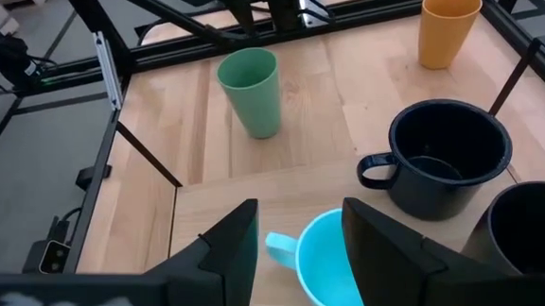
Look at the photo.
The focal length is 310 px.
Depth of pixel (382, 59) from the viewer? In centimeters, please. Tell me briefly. About 55.9 cm.
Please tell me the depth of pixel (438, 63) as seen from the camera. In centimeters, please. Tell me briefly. Roughly 50.9 cm.
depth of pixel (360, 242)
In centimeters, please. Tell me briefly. Around 8.7 cm.
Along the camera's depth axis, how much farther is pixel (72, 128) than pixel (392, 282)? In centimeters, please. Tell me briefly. Depth difference is 189.6 cm.
